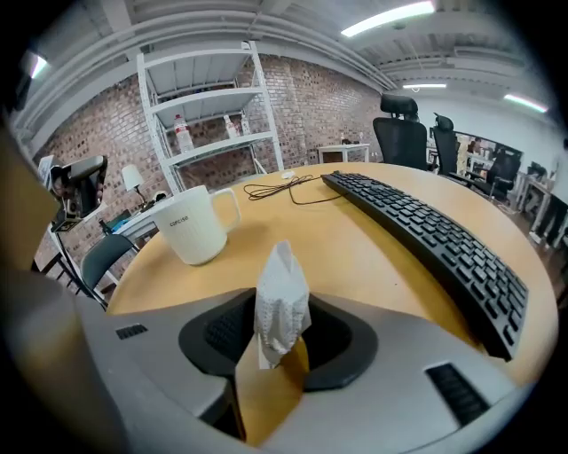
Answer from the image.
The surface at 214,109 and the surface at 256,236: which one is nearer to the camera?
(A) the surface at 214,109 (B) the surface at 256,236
(B)
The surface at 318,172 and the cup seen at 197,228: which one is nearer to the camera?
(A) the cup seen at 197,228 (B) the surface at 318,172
(A)
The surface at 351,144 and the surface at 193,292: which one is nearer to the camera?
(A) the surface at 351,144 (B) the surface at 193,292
(B)
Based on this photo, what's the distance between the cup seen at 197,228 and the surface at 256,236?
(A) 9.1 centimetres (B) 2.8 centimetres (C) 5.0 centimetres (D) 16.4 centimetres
(A)
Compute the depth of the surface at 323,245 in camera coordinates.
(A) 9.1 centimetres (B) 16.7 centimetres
(B)
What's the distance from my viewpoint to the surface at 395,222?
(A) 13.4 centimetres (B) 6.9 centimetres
(A)
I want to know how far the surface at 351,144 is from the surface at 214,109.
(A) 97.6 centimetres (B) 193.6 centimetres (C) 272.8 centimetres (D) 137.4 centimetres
(B)
